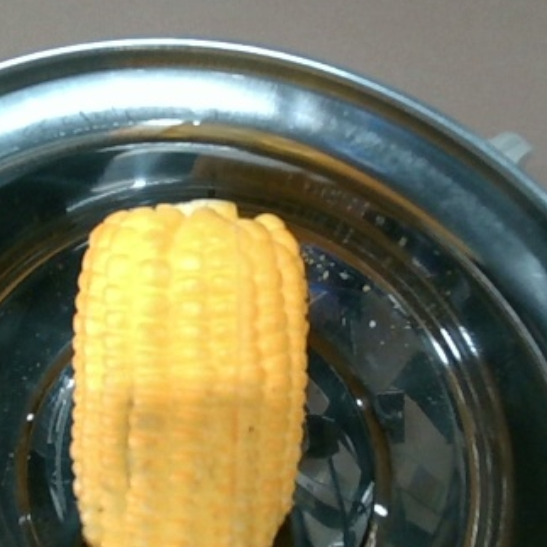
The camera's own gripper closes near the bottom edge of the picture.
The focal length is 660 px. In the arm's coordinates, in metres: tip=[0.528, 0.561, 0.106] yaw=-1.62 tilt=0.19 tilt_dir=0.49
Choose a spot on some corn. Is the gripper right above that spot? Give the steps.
Corn: pixel (192, 292)
Spot straight below the gripper: (189, 542)
Error right in the picture ≈ 0.008 m
Error up in the picture ≈ 0.060 m
Picture right, in the arm's axes = (cos(yaw), sin(yaw)) = (cos(-1.62), sin(-1.62)) = (-0.049, -0.999)
Picture up, in the arm's axes = (-sin(yaw), cos(yaw)) = (0.999, -0.049)
Move = error right × picture right + error up × picture up = 0.008 × (-0.049, -0.999) + 0.060 × (0.999, -0.049) = (0.060, -0.011) m
Target = tip + move = (0.528, 0.561) + (0.060, -0.011) = (0.588, 0.550) m
Length of the move = √(0.060² + (-0.011)²) = 0.061 m
Lined up (within 0.02 m)? 0.061 ≥ 0.02, so no
